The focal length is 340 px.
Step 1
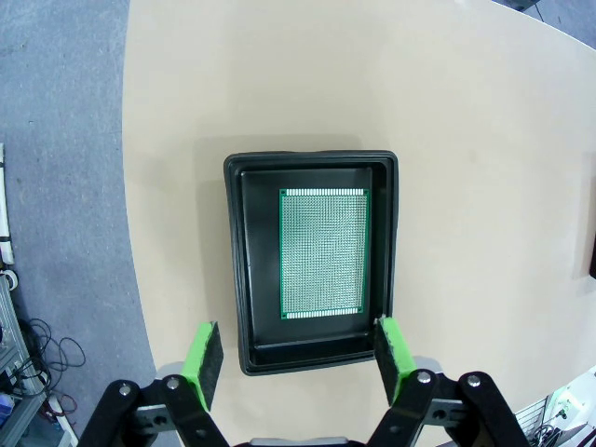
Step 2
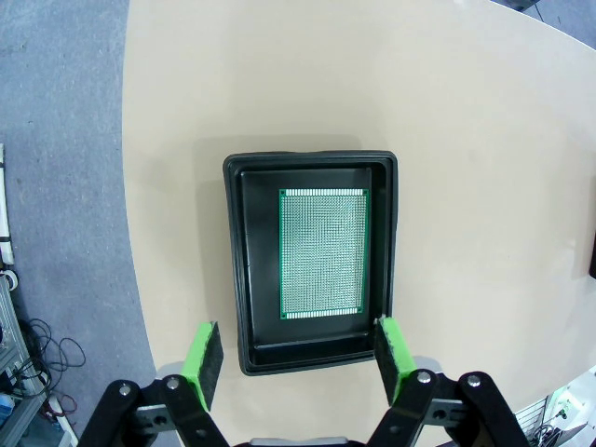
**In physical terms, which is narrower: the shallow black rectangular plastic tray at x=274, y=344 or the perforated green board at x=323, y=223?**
The perforated green board.

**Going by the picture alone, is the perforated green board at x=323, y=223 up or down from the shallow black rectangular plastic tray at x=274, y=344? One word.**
Up.

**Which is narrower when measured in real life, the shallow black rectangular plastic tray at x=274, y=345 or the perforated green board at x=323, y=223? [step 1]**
The perforated green board.

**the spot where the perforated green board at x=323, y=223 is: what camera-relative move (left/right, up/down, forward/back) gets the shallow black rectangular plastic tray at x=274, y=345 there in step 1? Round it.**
4 cm to the right; 12 cm up; 2 cm back.

